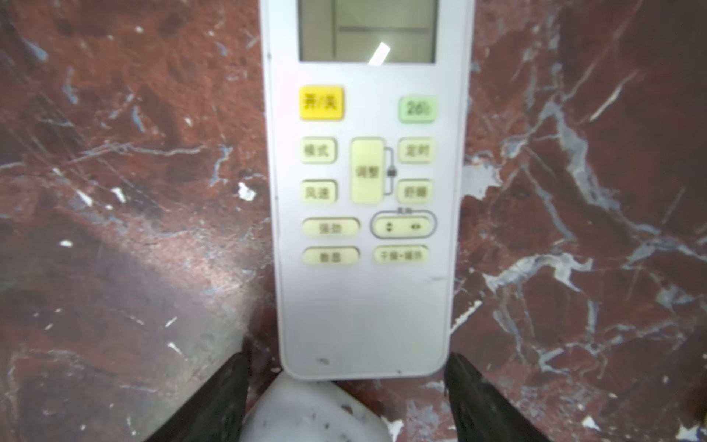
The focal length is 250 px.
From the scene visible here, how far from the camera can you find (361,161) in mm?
69

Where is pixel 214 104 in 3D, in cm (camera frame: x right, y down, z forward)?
(-4.2, -3.6, 8.0)

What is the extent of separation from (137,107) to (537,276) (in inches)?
5.96

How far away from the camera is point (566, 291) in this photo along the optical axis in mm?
98

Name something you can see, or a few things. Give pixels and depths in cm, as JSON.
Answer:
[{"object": "face-up remote", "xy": [363, 306], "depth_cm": 7.7}]

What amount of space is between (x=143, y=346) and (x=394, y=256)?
0.099m

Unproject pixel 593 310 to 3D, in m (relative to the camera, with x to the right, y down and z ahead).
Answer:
(0.100, 0.033, 0.100)

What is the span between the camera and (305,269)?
7.4 cm

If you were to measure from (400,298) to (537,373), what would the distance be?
7.8cm

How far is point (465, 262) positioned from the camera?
94 millimetres

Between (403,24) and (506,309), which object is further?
(506,309)

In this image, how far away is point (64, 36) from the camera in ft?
0.247

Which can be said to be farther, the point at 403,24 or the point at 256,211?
the point at 256,211

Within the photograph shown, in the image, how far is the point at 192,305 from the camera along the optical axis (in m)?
0.092

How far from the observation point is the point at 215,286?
0.299 feet

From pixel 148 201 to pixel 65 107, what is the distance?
0.035 m

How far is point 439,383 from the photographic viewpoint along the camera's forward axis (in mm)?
103
